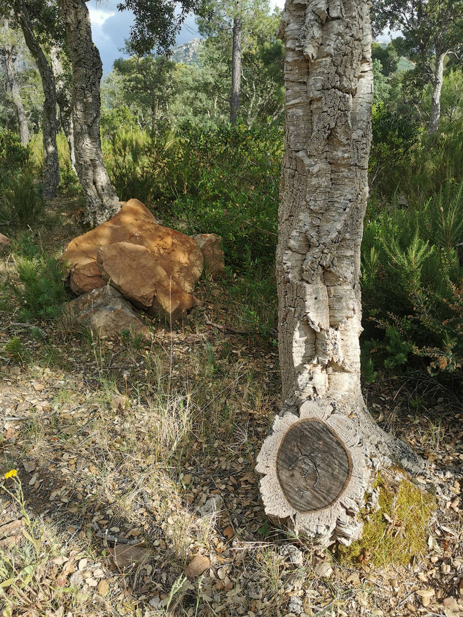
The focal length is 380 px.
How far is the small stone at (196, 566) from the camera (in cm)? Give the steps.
Edge pixels: (187, 576), (207, 556)
Actual size ≈ 12.8 cm
Size in the image = sqrt((207 - 187)^2 + (576 - 556)^2) = 28 px
Distance = focal length * actual size / size in the image = 380 * 12.8 / 28 = 173.7 cm
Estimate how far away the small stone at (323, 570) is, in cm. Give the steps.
Edge pixels: (314, 569), (332, 569)
Actual size ≈ 8.1 cm
Size in the image = 332 - 314 = 18 px
Distance = focal length * actual size / size in the image = 380 * 8.1 / 18 = 171.0 cm
